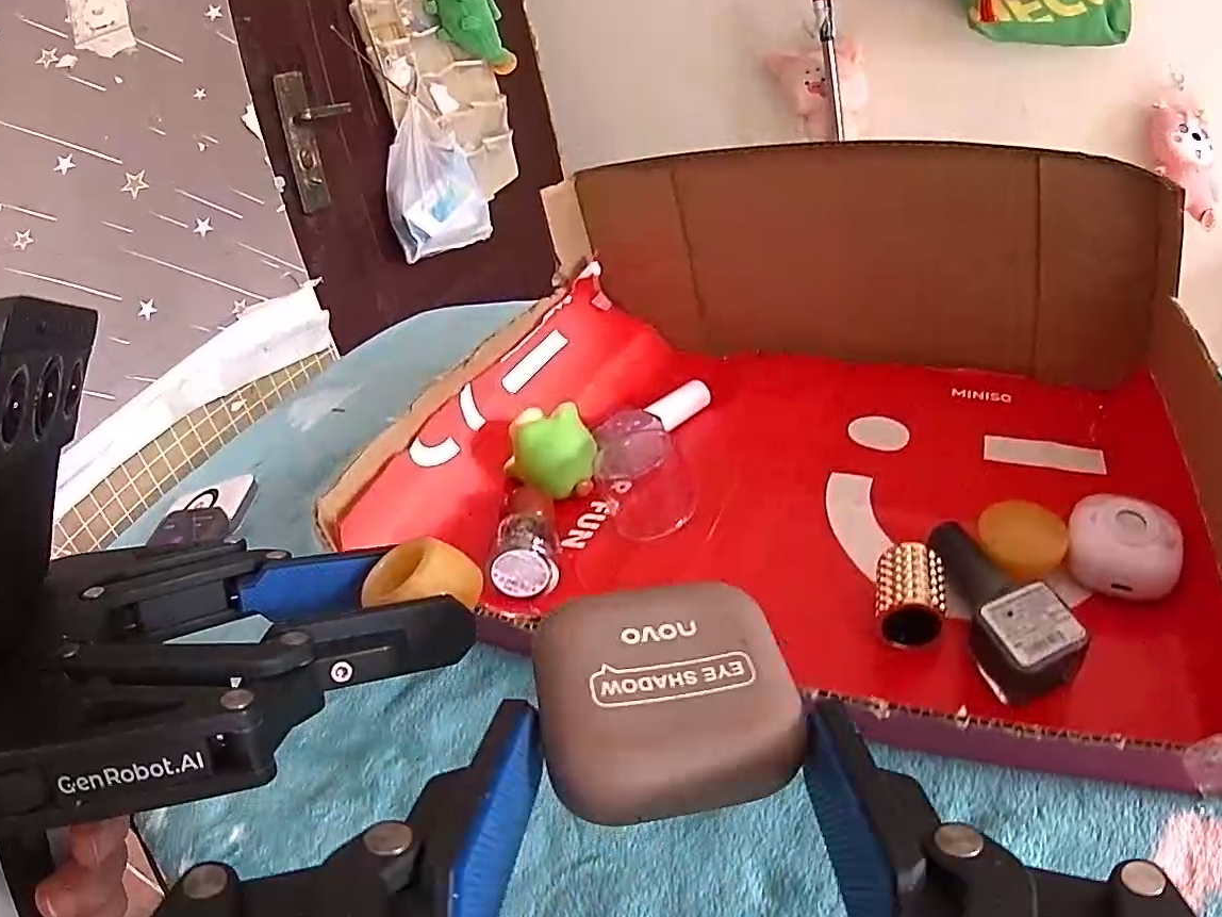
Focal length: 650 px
Hey, how wide's the brown eye shadow case, in cm? Roughly is fine. Spell it out. five centimetres
From this vantage point, how far off is the brown eye shadow case, in cm? Roughly is fine. Spell it out. eleven centimetres
